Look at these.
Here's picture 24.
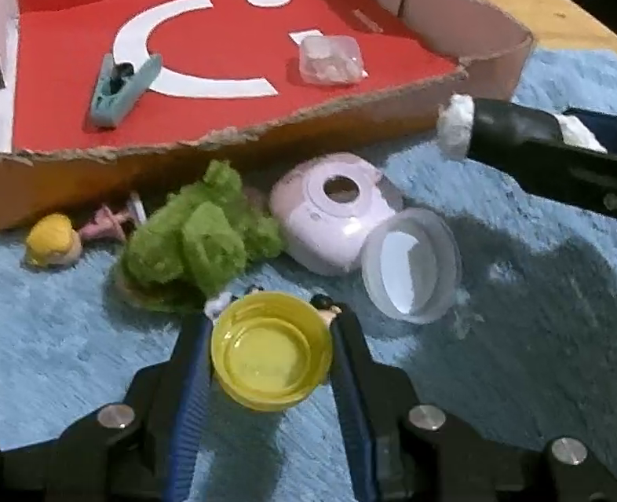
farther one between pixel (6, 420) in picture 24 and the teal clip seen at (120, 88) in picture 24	The teal clip seen at (120, 88) in picture 24
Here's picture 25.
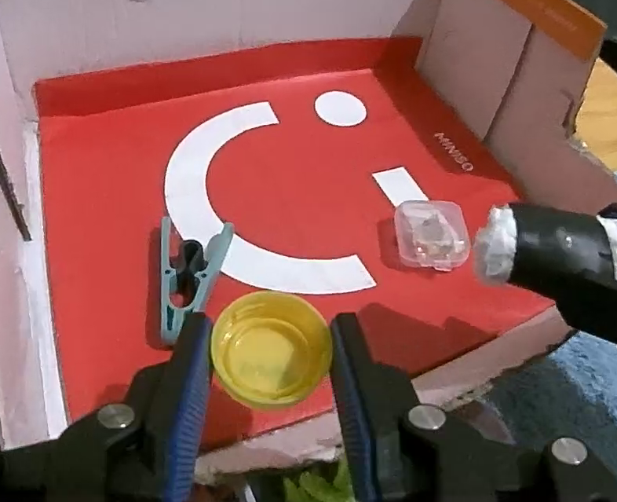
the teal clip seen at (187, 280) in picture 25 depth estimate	0.190 m
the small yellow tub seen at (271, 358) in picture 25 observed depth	0.121 m
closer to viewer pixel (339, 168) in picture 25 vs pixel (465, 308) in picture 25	Pixel (465, 308) in picture 25
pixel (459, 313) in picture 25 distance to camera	0.210 m
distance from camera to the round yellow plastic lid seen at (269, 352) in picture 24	0.120 m
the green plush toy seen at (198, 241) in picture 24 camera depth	0.138 m
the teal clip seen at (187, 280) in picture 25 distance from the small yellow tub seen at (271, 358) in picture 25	0.081 m
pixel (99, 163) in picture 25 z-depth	0.232 m
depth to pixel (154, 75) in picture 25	0.253 m
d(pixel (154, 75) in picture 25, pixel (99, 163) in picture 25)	0.062 m
